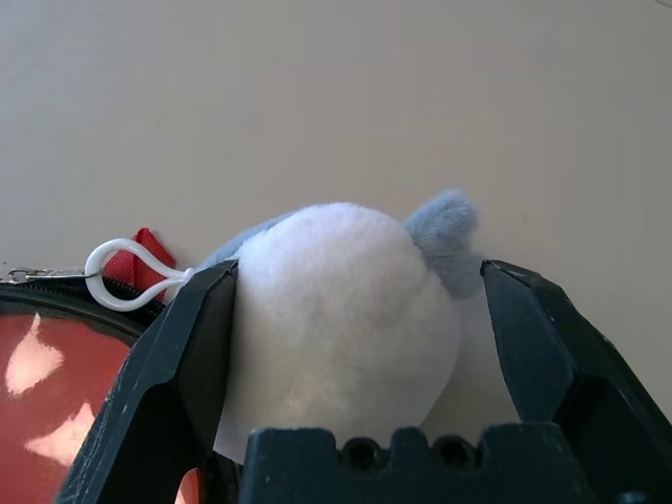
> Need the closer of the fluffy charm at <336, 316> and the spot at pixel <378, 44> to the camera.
fluffy charm at <336, 316>
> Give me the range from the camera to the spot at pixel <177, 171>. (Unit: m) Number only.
0.180
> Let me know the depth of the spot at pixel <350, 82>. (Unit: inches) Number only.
7.9
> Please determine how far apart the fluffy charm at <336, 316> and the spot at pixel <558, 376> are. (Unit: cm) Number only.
5.0
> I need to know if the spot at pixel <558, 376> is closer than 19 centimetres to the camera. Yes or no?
yes
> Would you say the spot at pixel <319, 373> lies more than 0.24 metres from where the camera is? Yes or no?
no
